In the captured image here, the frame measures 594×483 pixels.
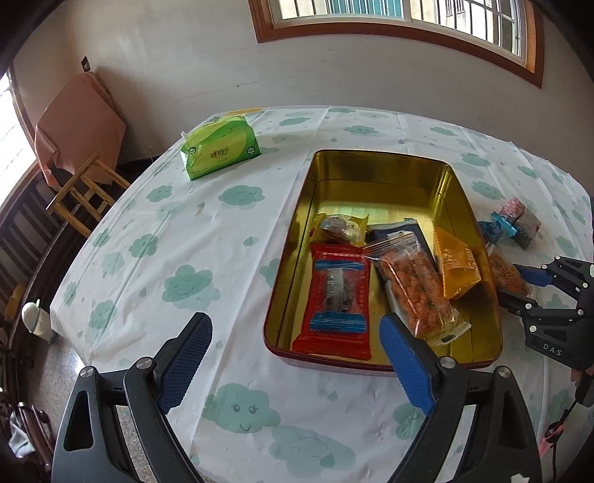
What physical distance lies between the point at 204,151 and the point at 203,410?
365 mm

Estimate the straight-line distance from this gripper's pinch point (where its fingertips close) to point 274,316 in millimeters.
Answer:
32

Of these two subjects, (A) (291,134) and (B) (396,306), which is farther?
(A) (291,134)

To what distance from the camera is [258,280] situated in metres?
0.224

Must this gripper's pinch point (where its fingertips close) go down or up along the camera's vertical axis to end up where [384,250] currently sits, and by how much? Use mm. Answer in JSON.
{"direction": "up", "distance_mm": 37}

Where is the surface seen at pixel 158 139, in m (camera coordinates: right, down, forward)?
(-1.171, -0.966, 1.524)

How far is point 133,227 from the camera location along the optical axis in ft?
1.042

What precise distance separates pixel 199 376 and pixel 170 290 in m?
0.107

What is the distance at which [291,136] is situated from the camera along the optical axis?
1.321 feet

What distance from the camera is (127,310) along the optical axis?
0.221 m

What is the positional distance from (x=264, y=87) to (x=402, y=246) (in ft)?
4.204

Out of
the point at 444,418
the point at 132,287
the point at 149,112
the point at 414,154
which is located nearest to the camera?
the point at 444,418

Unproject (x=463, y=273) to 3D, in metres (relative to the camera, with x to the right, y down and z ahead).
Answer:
(0.138, 0.017, 0.152)

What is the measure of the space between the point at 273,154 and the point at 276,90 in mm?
985

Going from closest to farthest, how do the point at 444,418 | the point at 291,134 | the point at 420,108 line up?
1. the point at 444,418
2. the point at 291,134
3. the point at 420,108

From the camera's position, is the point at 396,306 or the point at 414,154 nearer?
the point at 396,306

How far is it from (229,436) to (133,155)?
252.8cm

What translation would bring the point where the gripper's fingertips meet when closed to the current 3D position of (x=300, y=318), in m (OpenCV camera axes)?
(0.005, 0.022, 0.063)

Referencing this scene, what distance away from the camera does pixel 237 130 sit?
0.331 m

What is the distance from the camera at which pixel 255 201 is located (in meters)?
0.297

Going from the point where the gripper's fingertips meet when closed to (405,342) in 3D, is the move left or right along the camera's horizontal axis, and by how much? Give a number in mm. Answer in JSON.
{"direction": "right", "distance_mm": 46}

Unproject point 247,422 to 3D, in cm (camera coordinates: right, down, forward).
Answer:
(-3.9, 13.6, 14.4)

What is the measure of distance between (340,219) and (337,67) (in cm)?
108.5

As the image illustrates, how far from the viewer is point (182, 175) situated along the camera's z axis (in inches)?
15.15

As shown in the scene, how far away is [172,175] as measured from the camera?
1.289 ft

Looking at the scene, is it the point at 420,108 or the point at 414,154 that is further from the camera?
the point at 420,108

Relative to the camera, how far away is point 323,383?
0.520ft
